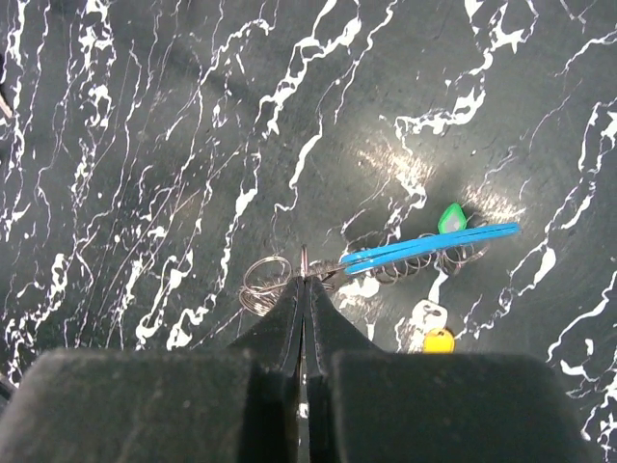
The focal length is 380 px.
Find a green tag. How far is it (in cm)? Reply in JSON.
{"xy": [453, 221], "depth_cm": 27.6}
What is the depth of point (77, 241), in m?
0.411
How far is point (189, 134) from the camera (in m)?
0.349
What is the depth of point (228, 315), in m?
0.359
